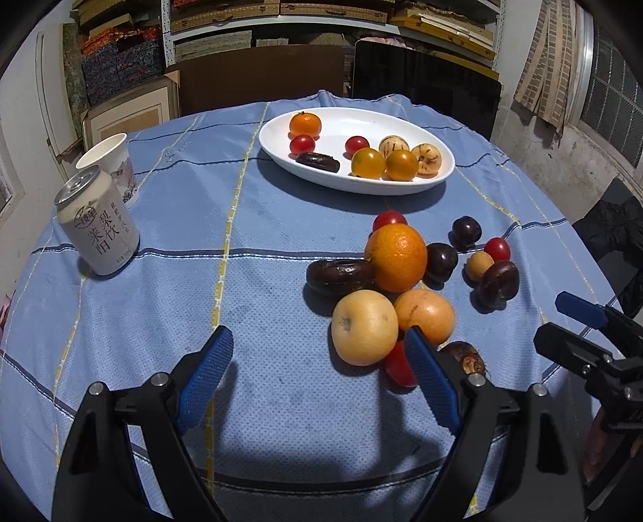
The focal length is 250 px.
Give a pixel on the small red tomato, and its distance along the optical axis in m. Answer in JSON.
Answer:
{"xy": [398, 363], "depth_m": 0.122}

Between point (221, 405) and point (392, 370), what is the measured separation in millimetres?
102

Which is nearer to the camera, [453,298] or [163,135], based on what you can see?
[453,298]

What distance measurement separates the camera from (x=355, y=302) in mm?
131

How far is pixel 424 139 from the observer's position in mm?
318

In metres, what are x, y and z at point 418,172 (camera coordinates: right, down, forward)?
(0.121, -0.110, 0.264)

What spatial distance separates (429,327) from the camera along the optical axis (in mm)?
127

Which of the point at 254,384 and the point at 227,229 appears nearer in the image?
the point at 254,384

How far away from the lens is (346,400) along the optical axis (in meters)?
0.129

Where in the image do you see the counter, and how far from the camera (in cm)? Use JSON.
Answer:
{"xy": [161, 321], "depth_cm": 15.1}

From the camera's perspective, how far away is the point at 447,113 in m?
1.437

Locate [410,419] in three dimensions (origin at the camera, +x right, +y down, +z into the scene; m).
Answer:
(0.056, 0.093, 0.120)

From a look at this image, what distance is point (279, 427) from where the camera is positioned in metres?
0.117

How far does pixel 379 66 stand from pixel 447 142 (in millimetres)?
2937

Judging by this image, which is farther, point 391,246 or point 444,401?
point 391,246

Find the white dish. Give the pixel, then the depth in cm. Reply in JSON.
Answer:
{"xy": [375, 126], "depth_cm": 36.1}

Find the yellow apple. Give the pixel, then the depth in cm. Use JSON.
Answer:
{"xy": [365, 327], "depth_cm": 12.2}

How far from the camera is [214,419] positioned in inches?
4.56

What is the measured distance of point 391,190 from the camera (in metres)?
0.215

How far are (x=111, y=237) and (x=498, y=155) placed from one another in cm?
61.4

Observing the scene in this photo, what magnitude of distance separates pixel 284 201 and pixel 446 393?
0.216 metres
